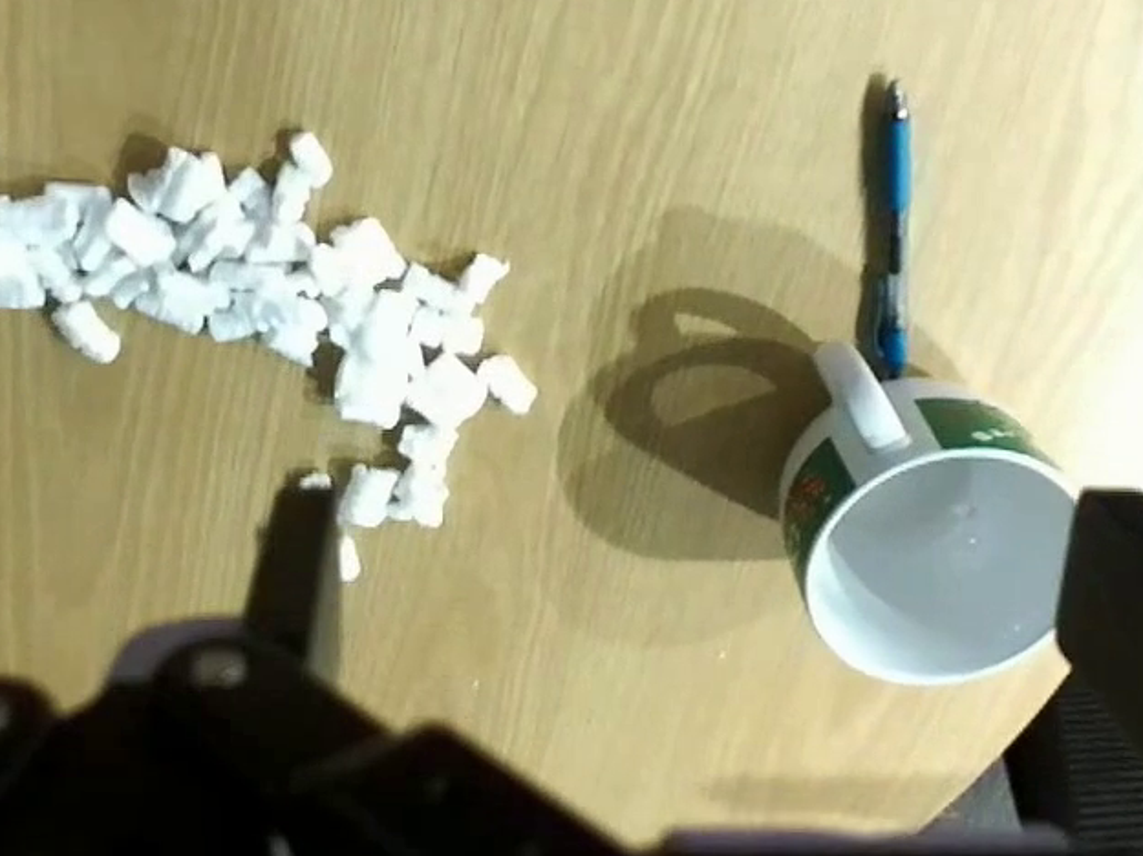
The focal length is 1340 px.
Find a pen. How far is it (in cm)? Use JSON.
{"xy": [895, 96], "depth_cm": 54.5}
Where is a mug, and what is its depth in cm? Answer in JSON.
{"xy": [926, 503], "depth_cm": 63.4}
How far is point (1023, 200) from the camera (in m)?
0.57
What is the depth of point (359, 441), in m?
0.62
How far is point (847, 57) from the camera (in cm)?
53.8
